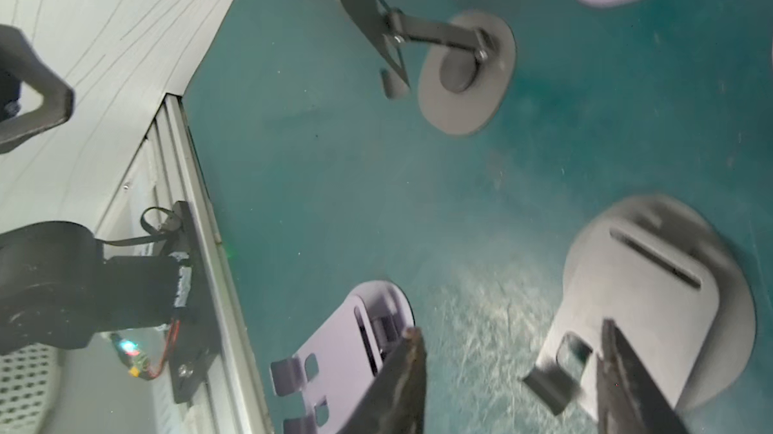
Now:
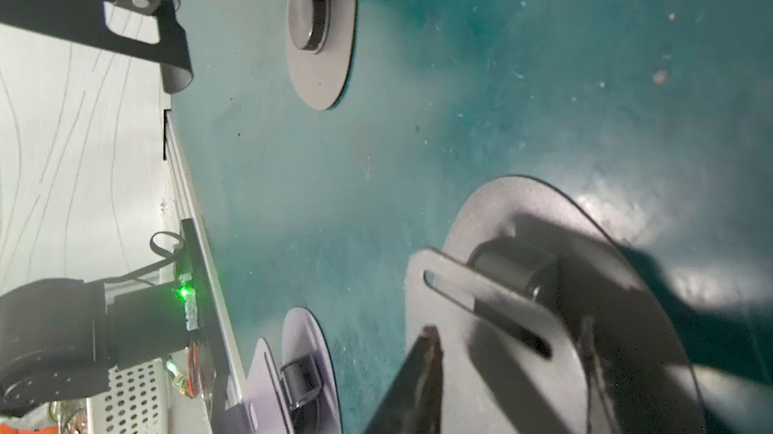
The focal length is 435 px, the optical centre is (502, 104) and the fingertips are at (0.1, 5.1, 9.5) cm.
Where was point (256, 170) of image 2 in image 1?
[338, 168]
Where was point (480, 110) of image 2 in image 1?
[614, 159]
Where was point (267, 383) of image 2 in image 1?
[352, 331]
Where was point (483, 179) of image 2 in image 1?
[620, 195]
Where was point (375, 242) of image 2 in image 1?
[496, 230]
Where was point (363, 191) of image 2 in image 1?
[491, 193]
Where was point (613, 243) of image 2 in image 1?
[723, 241]
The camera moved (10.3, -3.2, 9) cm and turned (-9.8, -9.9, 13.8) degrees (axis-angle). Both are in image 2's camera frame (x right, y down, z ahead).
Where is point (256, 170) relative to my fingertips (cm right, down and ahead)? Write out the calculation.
In image 1: (338, 168)
Lens distortion: small
Corrected for the turn = (338, 168) rotated by (9.8, 9.9, -13.8) degrees = (431, 119)
Disparity in x = 431 - 256 = 175 px
Pixels from centre = 431 - 502 = -71 px
Depth = (focal length * move right - pixels from centre * move ahead) / disparity = (435 * 10.3 - (-71) * 9) / 175 = (4480.5 - (-639)) / 175 = 5119.5 / 175 = 29.3 cm
Right of the camera: about -16.7 cm
Down from the camera: about 4.1 cm
Offset = (right, down, depth) - fingertips = (-16.7, 4.1, 29.3) - (0.1, 5.1, 9.5) = (-16.8, -1.0, 19.8) cm
Between the fingers? no
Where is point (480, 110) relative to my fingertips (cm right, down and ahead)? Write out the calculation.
In image 1: (614, 159)
Lens distortion: small
Corrected for the turn = (614, 159) rotated by (9.8, 9.9, -13.8) degrees = (700, 46)
Disparity in x = 700 - 480 = 220 px
Pixels from centre = 700 - 502 = 198 px
Depth = (focal length * move right - pixels from centre * move ahead) / disparity = (435 * 10.3 - 198 * 9) / 220 = (4480.5 - 1782) / 220 = 2698.5 / 220 = 12.3 cm
Right of the camera = (x - centre x) * depth / focal length = (480 - 502) * 12.3 / 435 = -0.6 cm
Down from the camera = (y - centre y) * depth / focal length = (110 - 104) * 12.3 / 435 = 0.2 cm
Offset = (right, down, depth) - fingertips = (-0.6, 0.2, 12.3) - (0.1, 5.1, 9.5) = (-0.7, -4.9, 2.8) cm
Between the fingers? no
